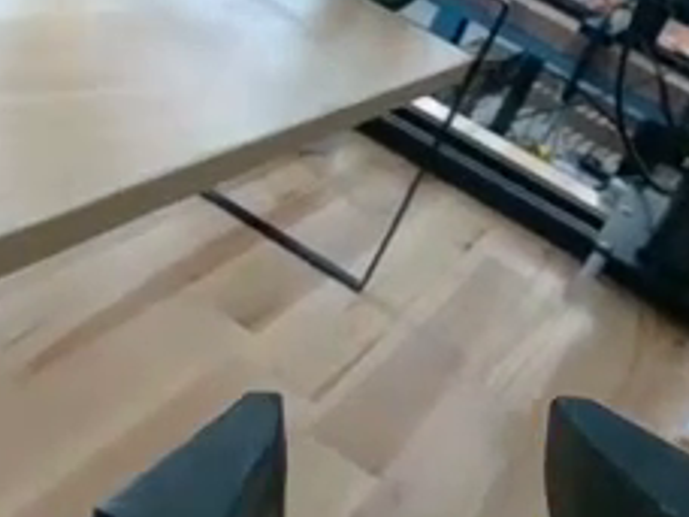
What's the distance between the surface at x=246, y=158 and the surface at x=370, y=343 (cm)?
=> 24.0 cm or so.
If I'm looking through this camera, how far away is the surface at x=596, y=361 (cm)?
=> The camera is 60.8 cm from the surface at x=596, y=361.
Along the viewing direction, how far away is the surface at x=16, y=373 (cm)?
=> About 38.3 cm.
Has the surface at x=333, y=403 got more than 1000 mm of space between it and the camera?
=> No
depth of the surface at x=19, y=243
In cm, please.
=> The depth is 20.3 cm.
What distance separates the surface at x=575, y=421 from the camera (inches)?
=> Its depth is about 3.8 in.
